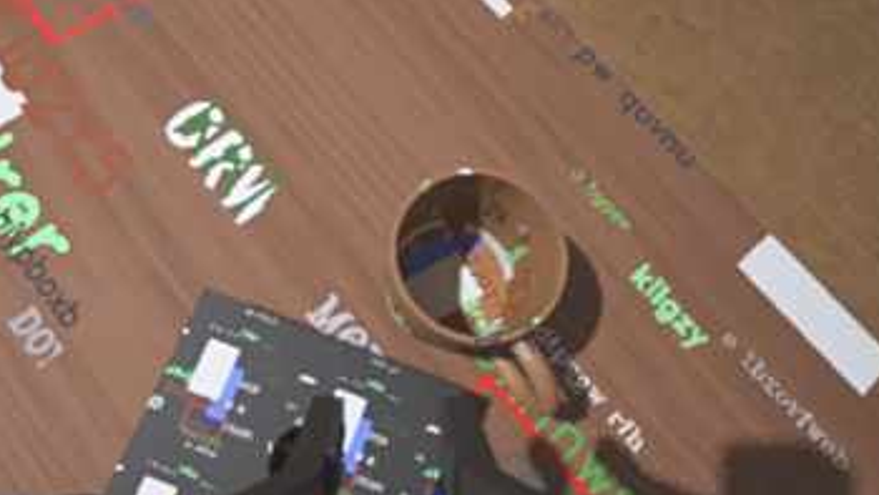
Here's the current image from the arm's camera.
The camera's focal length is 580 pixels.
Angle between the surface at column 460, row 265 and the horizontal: 0 degrees
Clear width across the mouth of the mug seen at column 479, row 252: 68 millimeters
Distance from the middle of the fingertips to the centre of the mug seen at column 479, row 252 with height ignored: 75 millimeters
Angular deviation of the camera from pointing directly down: 18 degrees
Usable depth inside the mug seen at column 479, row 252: 66 millimeters
